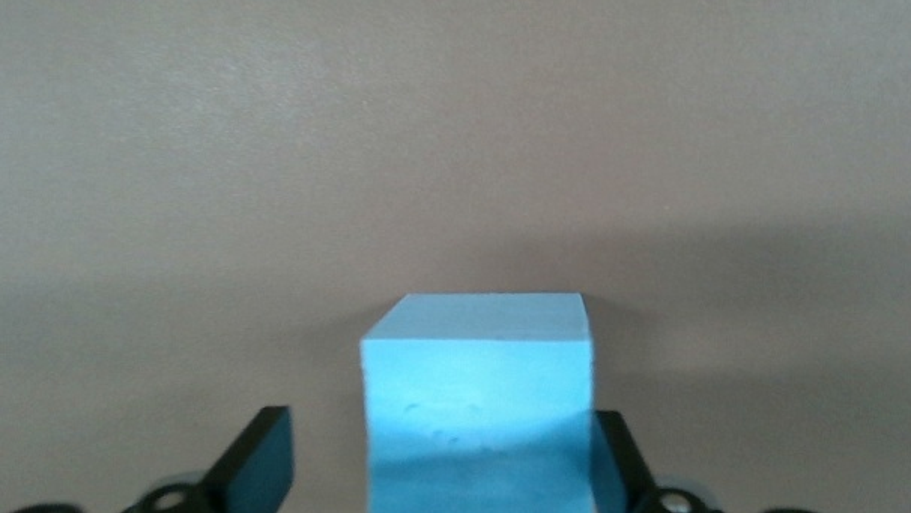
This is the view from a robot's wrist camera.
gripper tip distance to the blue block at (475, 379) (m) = 0.027
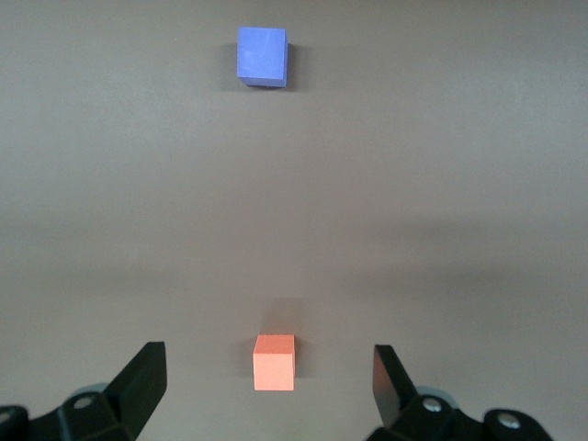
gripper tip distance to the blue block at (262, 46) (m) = 0.399
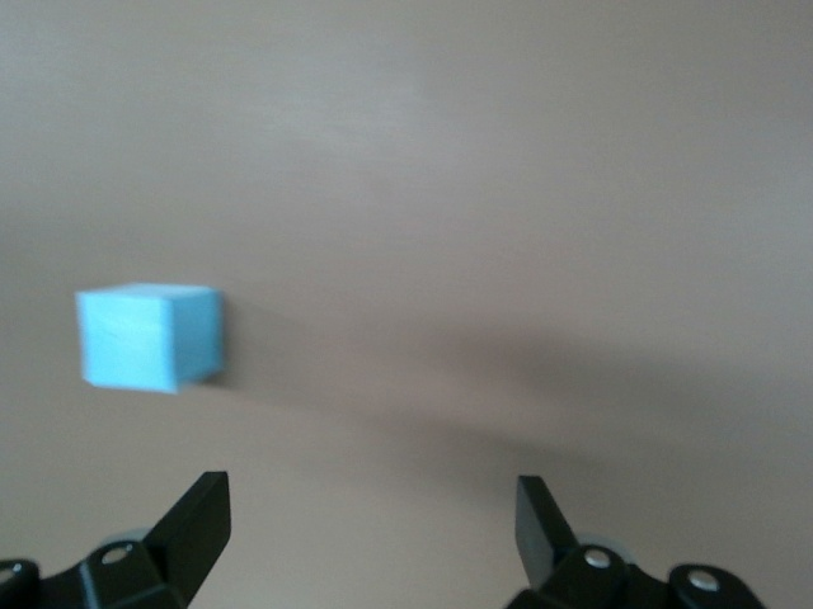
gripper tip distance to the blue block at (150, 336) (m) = 0.219
